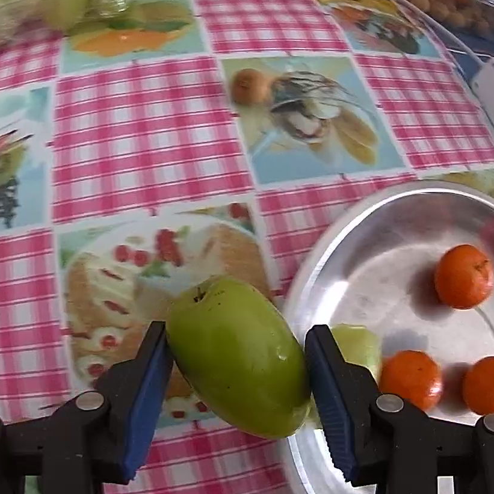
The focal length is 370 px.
Tell me how far it is between the counter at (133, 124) and the pale green fruit at (358, 343).
Answer:
About 0.191 metres, straight-line.
Tell me how far it is between the lone brownish round fruit at (250, 86) and the large oblong green fruit at (238, 358).
Answer:
About 0.190 metres, straight-line.
Would you mind estimating how wide the large oblong green fruit at (238, 358) is?
Answer:
Best guess: 0.033 metres.
Which has the lower depth value, the counter or the large oblong green fruit at (238, 358)?
Answer:
I'd say the large oblong green fruit.
From where this photo was taken, how far away is the lone brownish round fruit at (250, 86)?
Answer:
About 0.230 metres.
